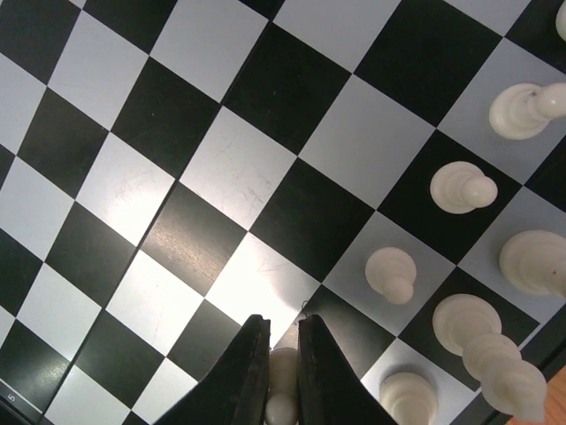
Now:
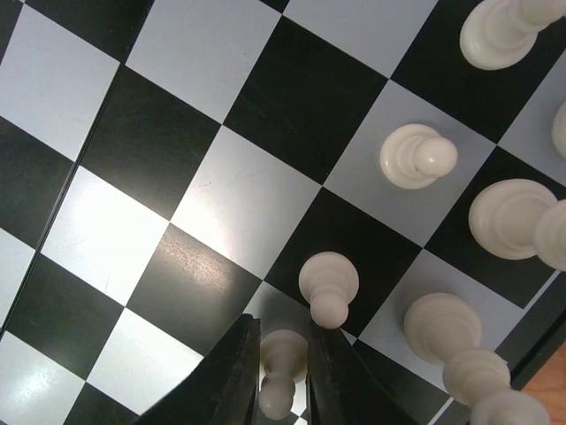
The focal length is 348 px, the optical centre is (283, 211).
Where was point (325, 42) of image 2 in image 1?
[329, 180]
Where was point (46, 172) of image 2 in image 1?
[114, 252]
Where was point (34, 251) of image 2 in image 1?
[100, 307]
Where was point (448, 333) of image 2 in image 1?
[409, 409]
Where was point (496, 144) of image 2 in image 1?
[456, 265]
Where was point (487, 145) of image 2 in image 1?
[448, 266]
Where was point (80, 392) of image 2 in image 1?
[125, 418]
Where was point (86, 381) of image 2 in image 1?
[131, 409]
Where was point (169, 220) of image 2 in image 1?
[204, 297]
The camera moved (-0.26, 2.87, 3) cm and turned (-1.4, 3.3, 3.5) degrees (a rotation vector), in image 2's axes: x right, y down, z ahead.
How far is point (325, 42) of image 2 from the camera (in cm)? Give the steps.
Same point in image 1: (329, 180)
Lens distortion: small
With the camera's turn undone = (329, 180) rotated by (1.4, -3.3, -3.5) degrees = (307, 169)
Shift in y = 169 - 42 = 127 px
Pixels from centre = 169 - 211 = -42 px
Depth = (focal length * move down - pixels from centre * move ahead) / shift = (348 * 2.87 - (-42) * 3) / 127 = (998.76 - (-126)) / 127 = 1124.76 / 127 = 8.9 cm
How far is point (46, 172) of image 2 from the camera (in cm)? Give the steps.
Same point in image 1: (114, 252)
Lens distortion: small
With the camera's turn undone = (114, 252) rotated by (1.4, -3.3, -3.5) degrees = (92, 256)
Shift in y = 256 - 172 = 84 px
Pixels from centre = 256 - 211 = 45 px
Depth = (focal length * move down - pixels from centre * move ahead) / shift = (348 * 2.87 - 45 * 3) / 84 = (998.76 - 135) / 84 = 863.76 / 84 = 10.3 cm
